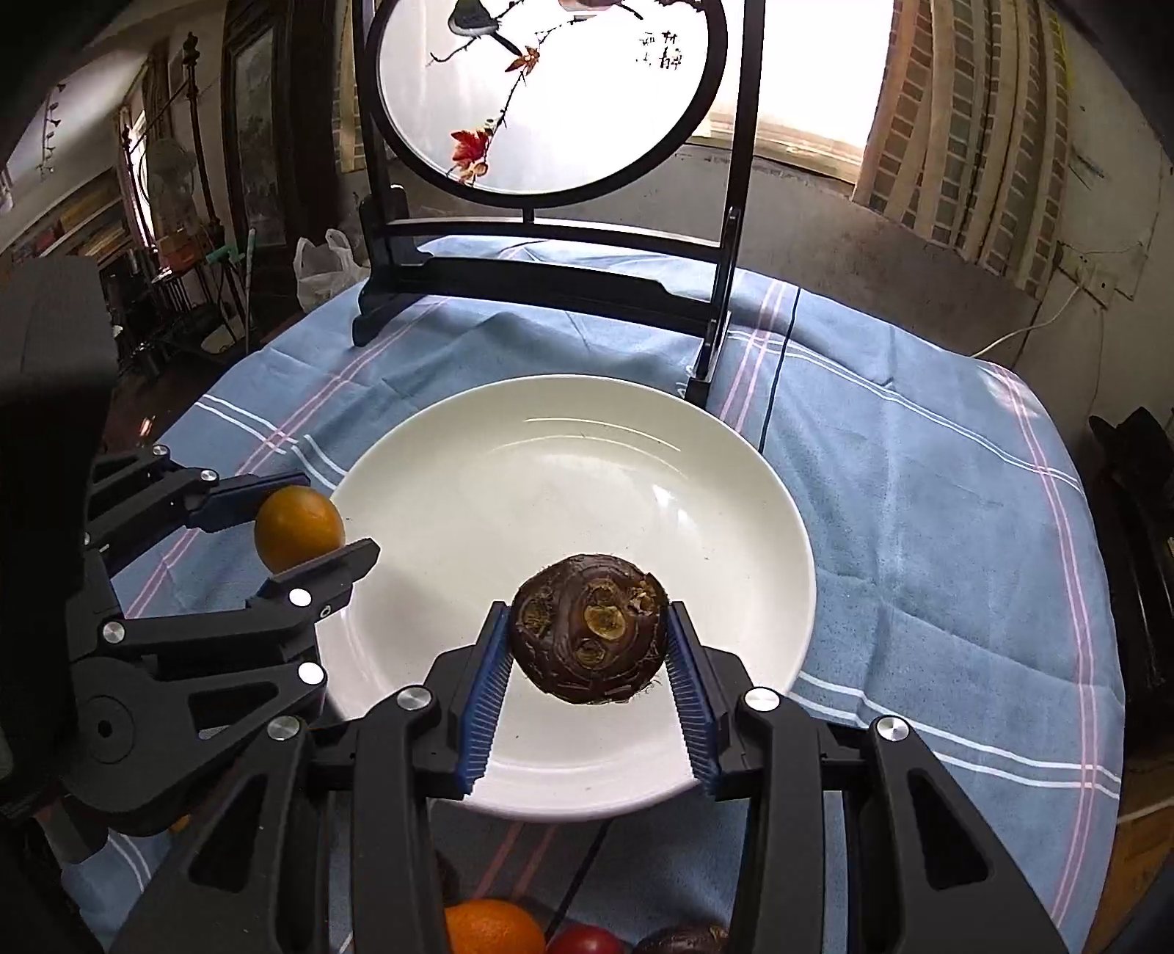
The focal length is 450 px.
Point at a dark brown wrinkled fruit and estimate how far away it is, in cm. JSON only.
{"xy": [588, 624], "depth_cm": 10.6}
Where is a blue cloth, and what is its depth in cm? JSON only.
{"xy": [931, 478], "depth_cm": 28.4}
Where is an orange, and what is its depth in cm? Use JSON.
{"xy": [299, 525], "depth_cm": 13.7}
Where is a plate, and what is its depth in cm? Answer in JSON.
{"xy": [507, 478], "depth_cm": 27.1}
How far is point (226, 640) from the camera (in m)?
0.085
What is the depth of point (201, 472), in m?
0.122
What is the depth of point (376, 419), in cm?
31.3
